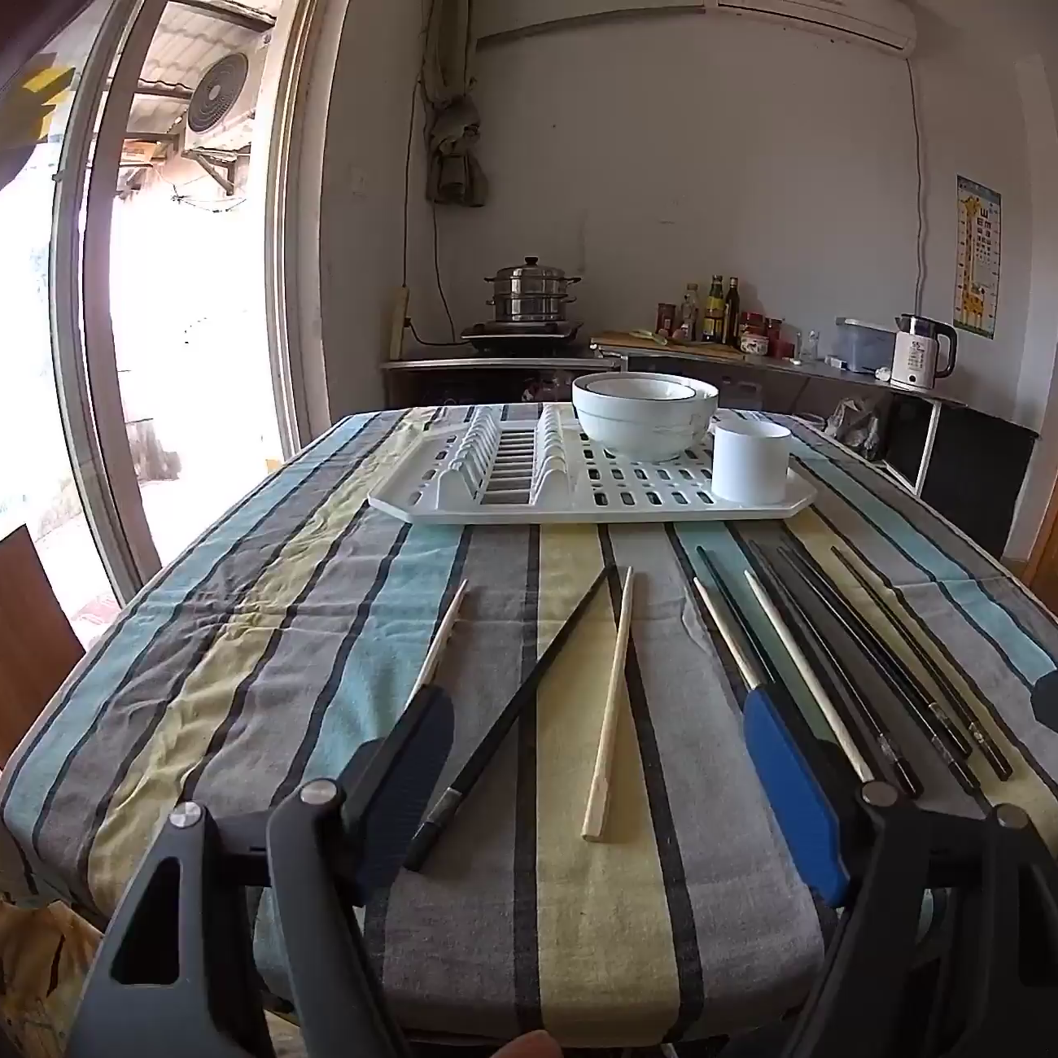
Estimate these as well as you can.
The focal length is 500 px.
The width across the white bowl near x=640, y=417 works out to 5.3 inches.
